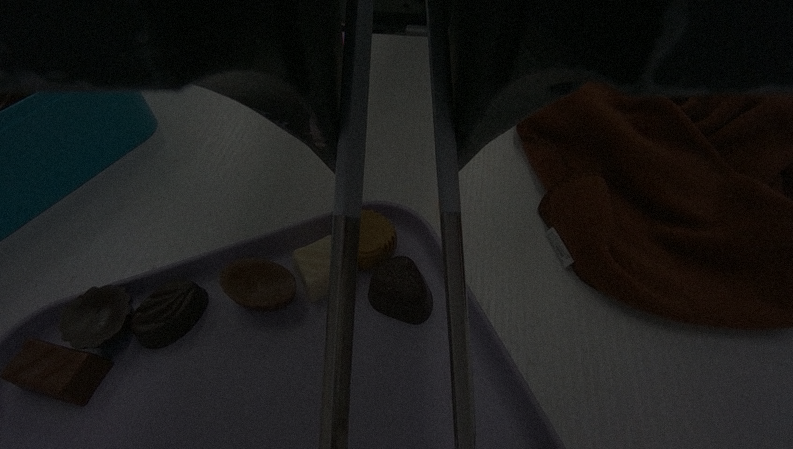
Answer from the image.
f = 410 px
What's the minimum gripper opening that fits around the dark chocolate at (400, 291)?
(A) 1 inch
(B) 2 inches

A

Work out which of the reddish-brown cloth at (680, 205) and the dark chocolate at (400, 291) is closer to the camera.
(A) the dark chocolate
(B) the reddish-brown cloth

A

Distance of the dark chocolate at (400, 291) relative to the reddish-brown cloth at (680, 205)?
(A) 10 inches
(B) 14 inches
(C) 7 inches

C

